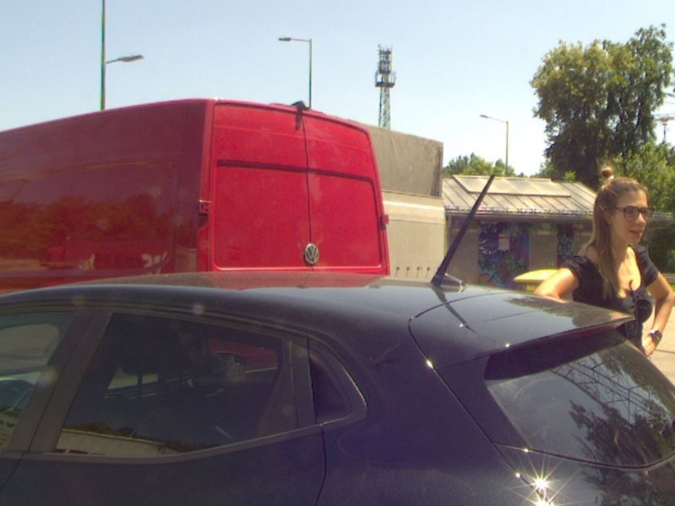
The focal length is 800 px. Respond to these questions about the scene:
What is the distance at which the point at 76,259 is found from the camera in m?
5.88

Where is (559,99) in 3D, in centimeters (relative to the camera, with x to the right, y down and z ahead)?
(1714, -1146, 6078)

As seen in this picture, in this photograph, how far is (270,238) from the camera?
5.36m

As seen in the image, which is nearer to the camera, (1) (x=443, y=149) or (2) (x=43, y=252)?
(2) (x=43, y=252)

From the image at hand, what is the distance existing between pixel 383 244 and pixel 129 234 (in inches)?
72.6

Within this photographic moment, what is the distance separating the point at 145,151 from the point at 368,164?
1604mm

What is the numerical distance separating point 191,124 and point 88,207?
115 centimetres

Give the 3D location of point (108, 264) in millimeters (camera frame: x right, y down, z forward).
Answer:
(-1497, 77, 5596)

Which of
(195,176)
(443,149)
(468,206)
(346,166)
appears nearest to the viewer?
(195,176)

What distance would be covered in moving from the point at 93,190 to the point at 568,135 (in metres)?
61.6

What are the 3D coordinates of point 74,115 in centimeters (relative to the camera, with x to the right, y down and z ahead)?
(-190, -97, 622)

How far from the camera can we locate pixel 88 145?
5930 mm

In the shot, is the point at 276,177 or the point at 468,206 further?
the point at 468,206

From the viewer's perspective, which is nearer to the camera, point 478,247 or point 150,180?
point 150,180

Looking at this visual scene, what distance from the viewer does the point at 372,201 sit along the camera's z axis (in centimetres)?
613

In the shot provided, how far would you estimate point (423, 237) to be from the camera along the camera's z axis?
9145mm

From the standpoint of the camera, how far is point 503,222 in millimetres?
27494

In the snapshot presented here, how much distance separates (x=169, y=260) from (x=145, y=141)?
0.85 meters

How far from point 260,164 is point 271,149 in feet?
0.43

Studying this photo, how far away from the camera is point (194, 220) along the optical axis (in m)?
5.06

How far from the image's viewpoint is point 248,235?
5237mm

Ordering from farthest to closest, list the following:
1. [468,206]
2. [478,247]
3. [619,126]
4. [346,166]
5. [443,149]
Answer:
[619,126] > [478,247] > [468,206] > [443,149] > [346,166]

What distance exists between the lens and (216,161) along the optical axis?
16.9 ft
